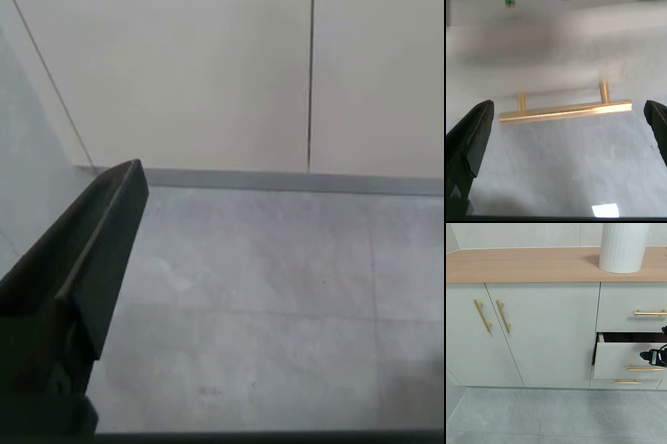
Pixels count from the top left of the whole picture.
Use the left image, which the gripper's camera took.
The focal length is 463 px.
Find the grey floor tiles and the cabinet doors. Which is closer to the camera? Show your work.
Grey floor tiles: pixel (302, 286), depth ≈ 86.3 cm
Cabinet doors: pixel (173, 46), depth ≈ 67.9 cm
Compare the depths: 67.9 < 86.3
Answer: cabinet doors
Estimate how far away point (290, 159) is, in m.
0.855
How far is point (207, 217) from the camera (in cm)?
95.9
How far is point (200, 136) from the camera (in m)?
0.820
